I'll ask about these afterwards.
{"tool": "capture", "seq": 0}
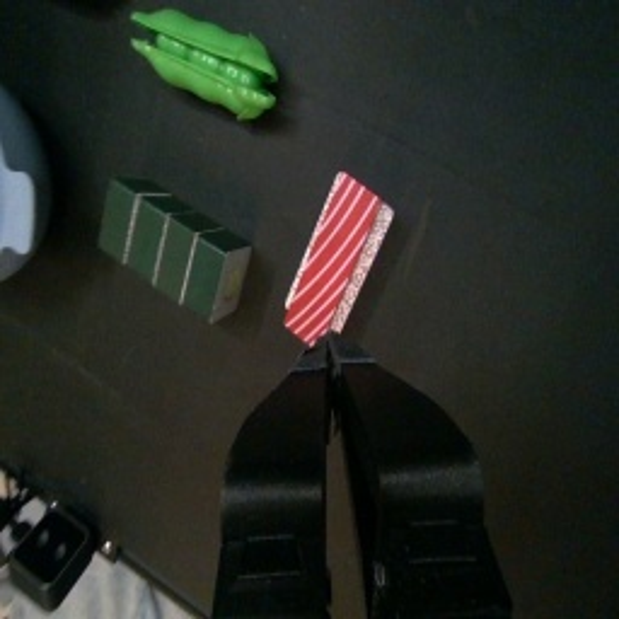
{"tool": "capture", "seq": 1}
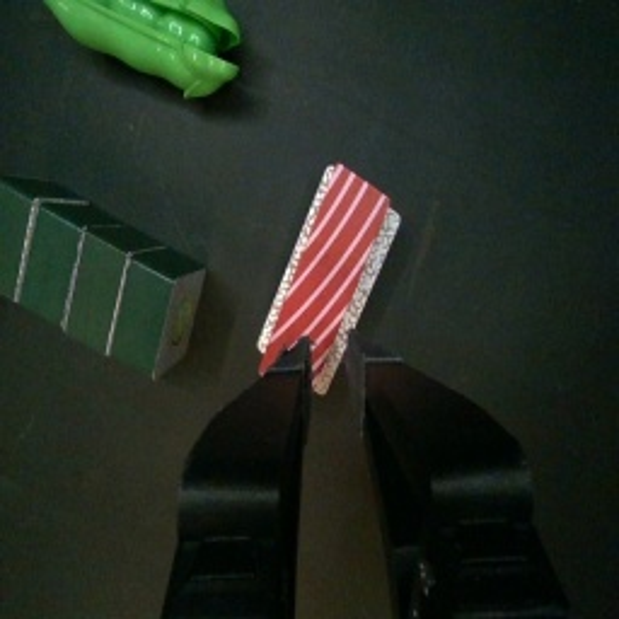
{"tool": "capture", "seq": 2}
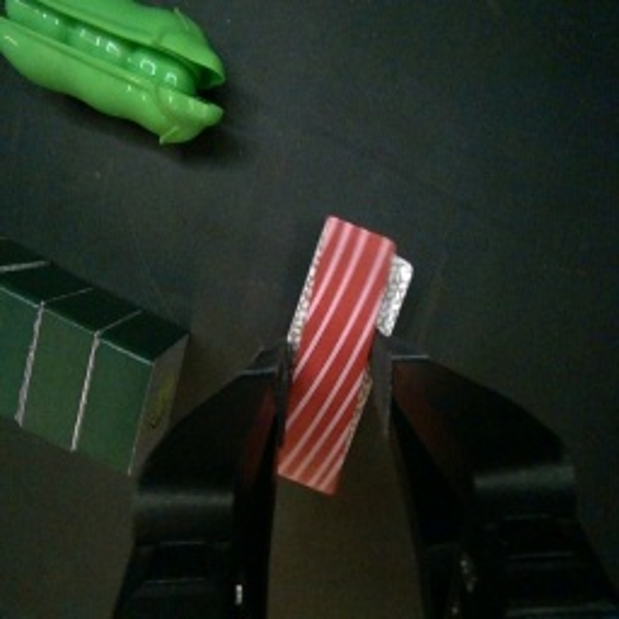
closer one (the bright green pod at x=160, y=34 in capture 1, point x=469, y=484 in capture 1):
point x=469, y=484 in capture 1
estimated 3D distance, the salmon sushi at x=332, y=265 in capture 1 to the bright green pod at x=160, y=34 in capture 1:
98 millimetres
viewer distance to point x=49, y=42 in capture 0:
277 millimetres
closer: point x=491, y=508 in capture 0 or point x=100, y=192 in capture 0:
point x=491, y=508 in capture 0
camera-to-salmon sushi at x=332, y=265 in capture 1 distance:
156 millimetres
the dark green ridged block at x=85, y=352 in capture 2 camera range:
132 millimetres
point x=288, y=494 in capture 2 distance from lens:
173 millimetres
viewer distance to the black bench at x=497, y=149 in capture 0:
209 millimetres
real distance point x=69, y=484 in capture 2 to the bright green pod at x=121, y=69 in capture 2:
142 millimetres
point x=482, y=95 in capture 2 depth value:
153 millimetres
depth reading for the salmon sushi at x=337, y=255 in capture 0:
211 millimetres
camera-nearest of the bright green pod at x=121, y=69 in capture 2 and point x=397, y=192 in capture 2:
the bright green pod at x=121, y=69 in capture 2
